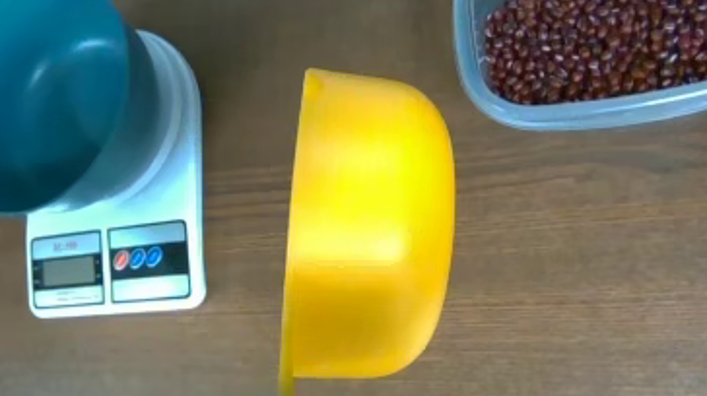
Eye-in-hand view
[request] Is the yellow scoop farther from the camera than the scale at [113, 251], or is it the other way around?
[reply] Looks like the scale.
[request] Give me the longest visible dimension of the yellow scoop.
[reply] I'd say 51 millimetres.
